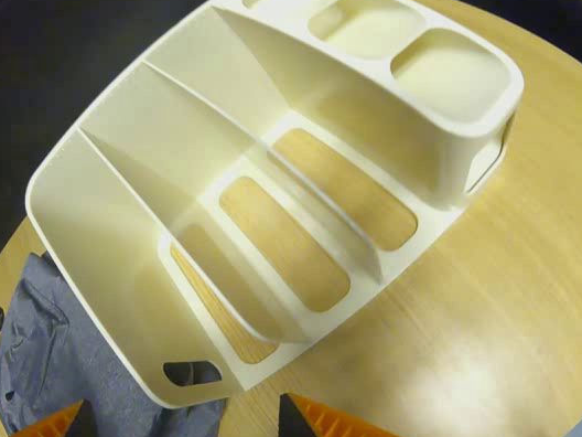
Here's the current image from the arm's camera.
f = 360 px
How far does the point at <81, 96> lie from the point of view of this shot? approximately 0.46 m
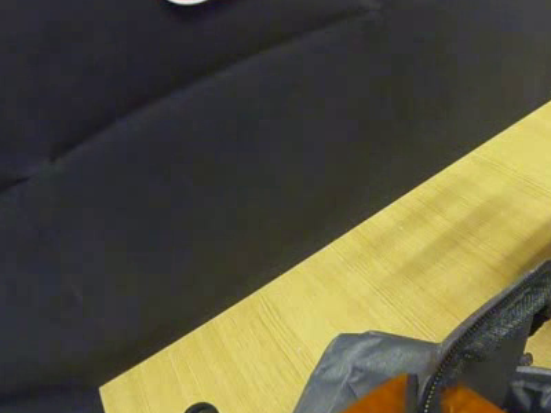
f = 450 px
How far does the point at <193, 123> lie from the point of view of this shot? approximately 0.39 m
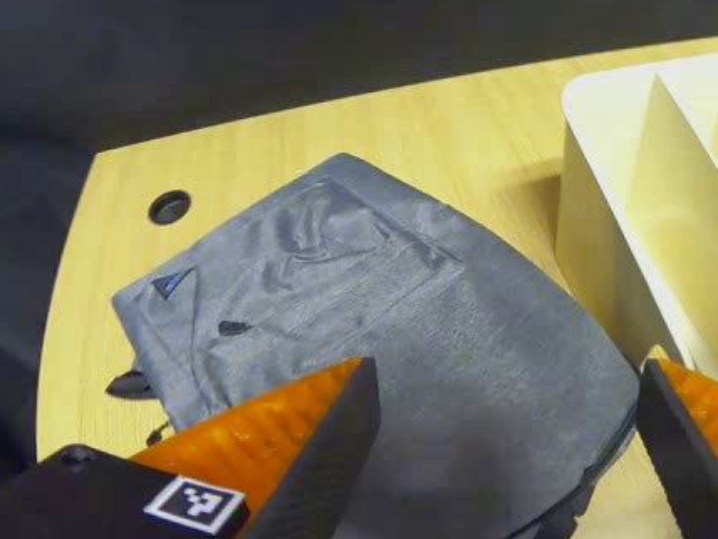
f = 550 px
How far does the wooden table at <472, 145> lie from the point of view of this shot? approximately 0.58 m
